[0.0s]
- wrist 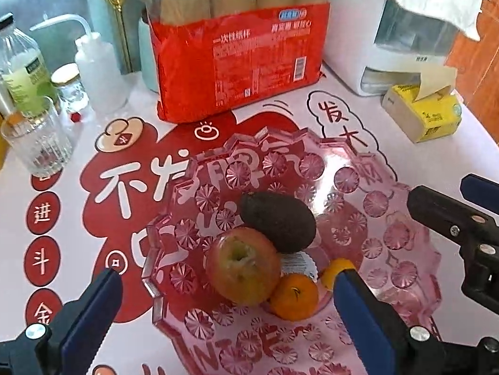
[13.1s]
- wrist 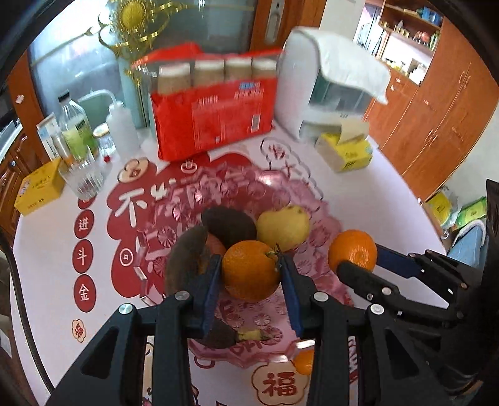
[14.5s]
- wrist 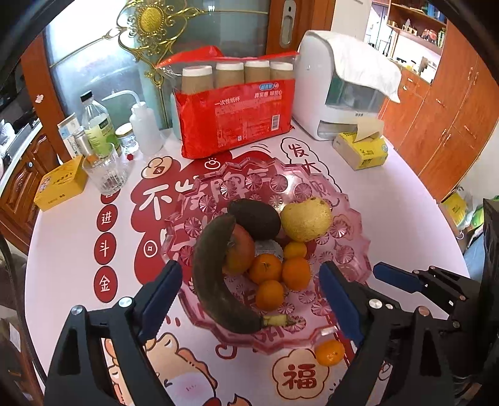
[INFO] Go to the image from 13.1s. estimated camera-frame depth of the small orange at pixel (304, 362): 18.3 centimeters
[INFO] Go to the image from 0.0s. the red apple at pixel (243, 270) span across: 6.4 centimeters
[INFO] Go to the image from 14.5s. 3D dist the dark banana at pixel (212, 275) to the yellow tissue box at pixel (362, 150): 42.5 centimeters
